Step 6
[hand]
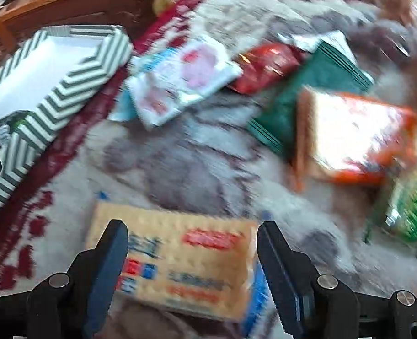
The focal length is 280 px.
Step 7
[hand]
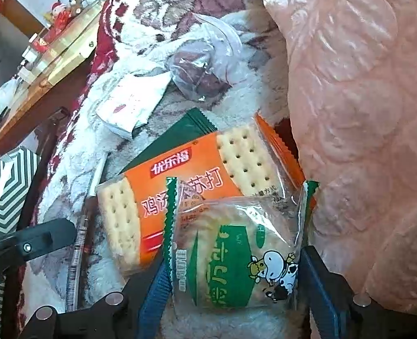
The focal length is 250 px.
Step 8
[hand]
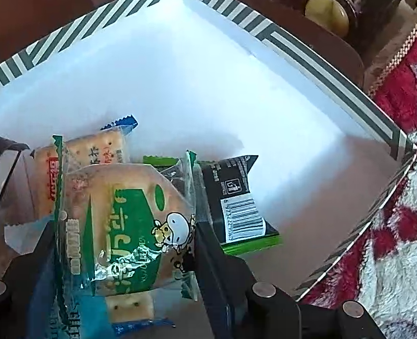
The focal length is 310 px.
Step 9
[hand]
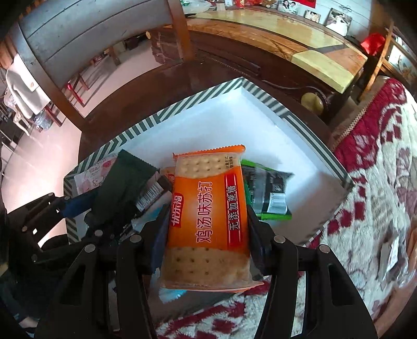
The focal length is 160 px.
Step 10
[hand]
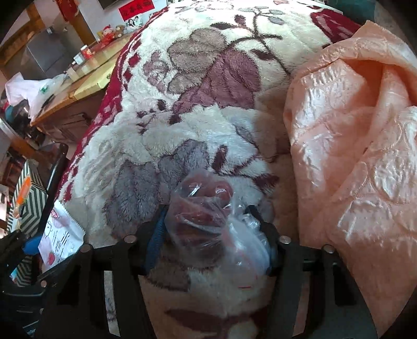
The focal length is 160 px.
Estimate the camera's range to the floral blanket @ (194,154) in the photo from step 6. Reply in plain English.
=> By my estimate, the floral blanket @ (194,154) in the photo from step 6 is 7.8 inches from the camera.
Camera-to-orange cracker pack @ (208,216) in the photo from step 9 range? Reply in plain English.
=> From where the picture was taken, the orange cracker pack @ (208,216) in the photo from step 9 is about 4.1 inches away.
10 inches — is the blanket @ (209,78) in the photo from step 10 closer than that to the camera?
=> Yep.
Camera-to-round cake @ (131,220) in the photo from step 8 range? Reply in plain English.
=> The round cake @ (131,220) in the photo from step 8 appears at a camera distance of 4.1 inches.
